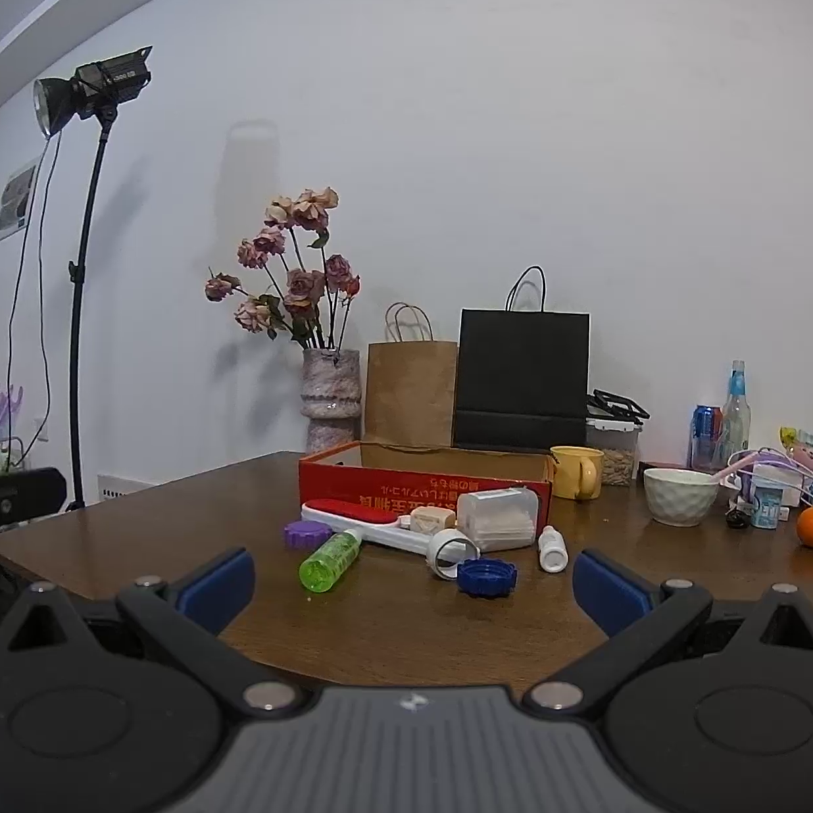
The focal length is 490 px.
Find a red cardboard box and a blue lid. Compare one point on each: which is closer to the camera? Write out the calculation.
Red cardboard box: pixel (415, 488), depth ≈ 60.2 cm
Blue lid: pixel (485, 576), depth ≈ 41.6 cm
Compare the depths: 41.6 < 60.2
Closer: blue lid
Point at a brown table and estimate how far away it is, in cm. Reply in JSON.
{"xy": [152, 554], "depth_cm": 45.9}
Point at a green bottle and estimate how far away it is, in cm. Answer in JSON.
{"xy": [329, 559], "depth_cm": 42.5}
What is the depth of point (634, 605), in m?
0.097
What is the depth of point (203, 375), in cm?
124.5
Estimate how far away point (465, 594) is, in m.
0.423
